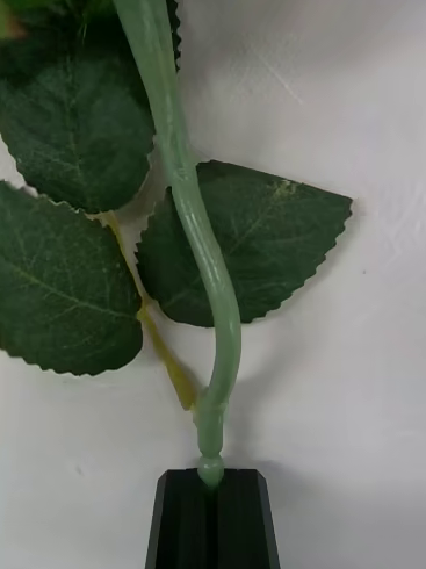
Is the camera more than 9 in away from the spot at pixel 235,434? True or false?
False
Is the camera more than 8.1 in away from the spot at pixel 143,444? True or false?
False
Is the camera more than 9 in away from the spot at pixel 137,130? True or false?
False
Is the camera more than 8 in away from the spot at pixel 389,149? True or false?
False
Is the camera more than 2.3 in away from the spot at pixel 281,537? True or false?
True
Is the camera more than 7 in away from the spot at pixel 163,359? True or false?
False
